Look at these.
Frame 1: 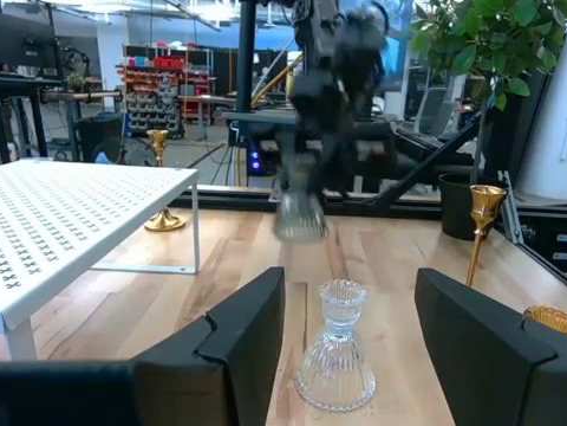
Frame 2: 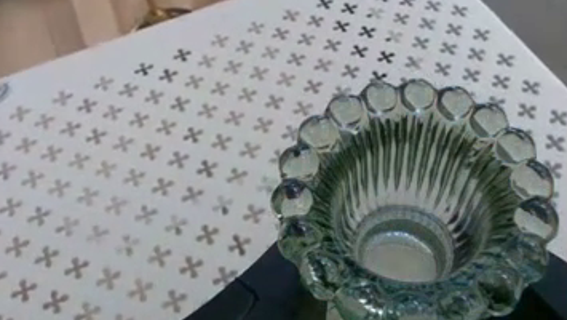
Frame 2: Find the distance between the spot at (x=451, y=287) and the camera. The depth of the spot at (x=451, y=287) is 6.9 centimeters.
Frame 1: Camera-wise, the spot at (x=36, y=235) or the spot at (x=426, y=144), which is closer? Depth-wise, of the spot at (x=36, y=235) and the spot at (x=426, y=144), the nearer is the spot at (x=36, y=235).
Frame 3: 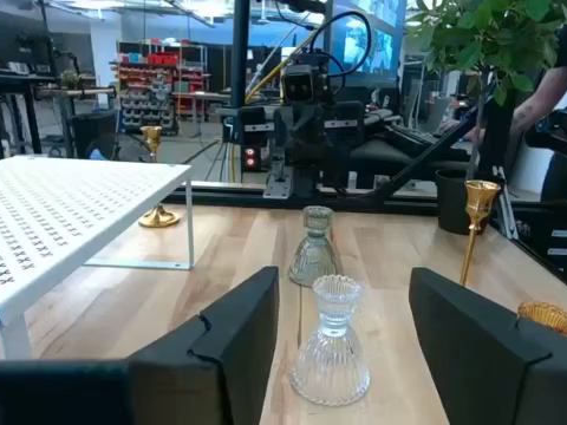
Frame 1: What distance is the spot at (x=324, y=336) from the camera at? The camera depth at the spot at (x=324, y=336) is 34.8 centimeters.
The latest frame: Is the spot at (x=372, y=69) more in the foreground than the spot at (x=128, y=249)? No
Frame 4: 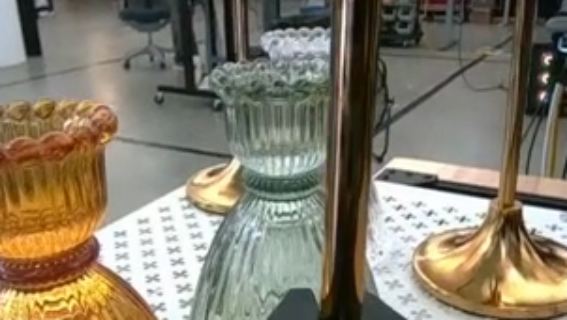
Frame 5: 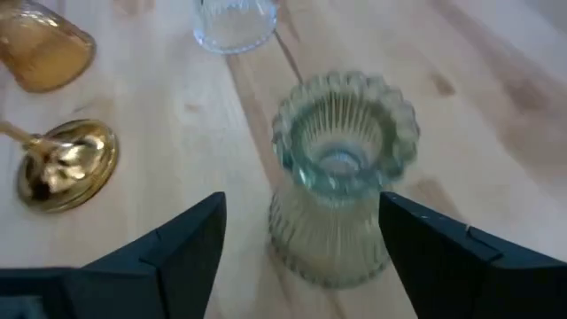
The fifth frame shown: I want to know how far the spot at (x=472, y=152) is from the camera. Relative to the camera, the spot at (x=472, y=152) sits at a depth of 16.3 centimeters.
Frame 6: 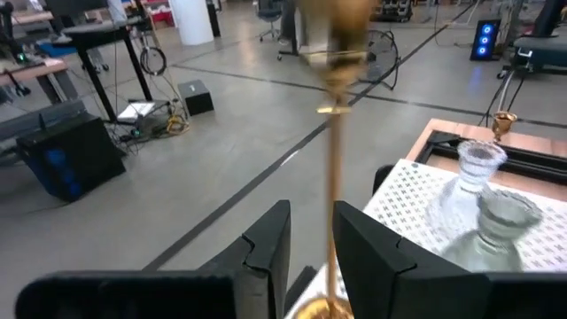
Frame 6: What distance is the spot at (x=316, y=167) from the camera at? Measured from the camera, the spot at (x=316, y=167) is 200.3 centimeters away.
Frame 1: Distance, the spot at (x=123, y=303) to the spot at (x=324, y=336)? A straight line from the spot at (x=123, y=303) to the spot at (x=324, y=336) would be 25.4 centimeters long.
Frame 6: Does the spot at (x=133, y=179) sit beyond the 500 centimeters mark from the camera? No
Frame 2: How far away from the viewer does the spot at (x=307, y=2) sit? The distance from the camera to the spot at (x=307, y=2) comes out to 22.4 centimeters.
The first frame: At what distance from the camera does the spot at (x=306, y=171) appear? Relative to the camera, the spot at (x=306, y=171) sits at a depth of 42.8 centimeters.
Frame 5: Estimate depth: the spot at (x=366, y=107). In camera coordinates, the spot at (x=366, y=107) has a depth of 11.2 centimeters.
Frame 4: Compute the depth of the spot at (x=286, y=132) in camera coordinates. The range from the camera to the spot at (x=286, y=132) is 16.5 centimeters.
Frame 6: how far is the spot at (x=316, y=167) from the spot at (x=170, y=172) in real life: The spot at (x=170, y=172) and the spot at (x=316, y=167) sit about 108.6 centimeters from each other.
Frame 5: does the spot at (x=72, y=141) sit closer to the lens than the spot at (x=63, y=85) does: Yes
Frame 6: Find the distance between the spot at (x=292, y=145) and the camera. The camera sees the spot at (x=292, y=145) at a depth of 225.7 centimeters.
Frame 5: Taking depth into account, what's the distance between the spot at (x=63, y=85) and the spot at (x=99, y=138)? Straight-line distance, the spot at (x=63, y=85) to the spot at (x=99, y=138): 8.2 centimeters.
